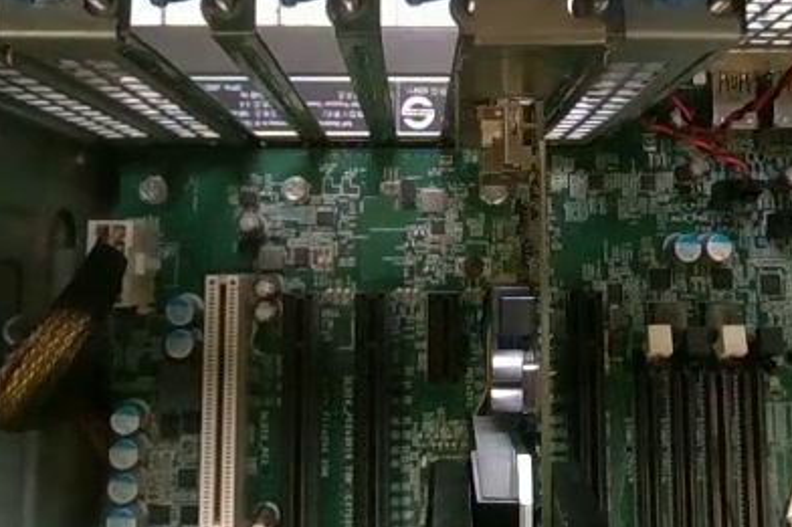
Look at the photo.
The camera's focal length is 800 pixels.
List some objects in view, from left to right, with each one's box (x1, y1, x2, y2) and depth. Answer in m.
1. blue silver capacitor: [164, 293, 204, 327]; 0.218 m
2. black memory slot: [566, 289, 606, 505]; 0.223 m

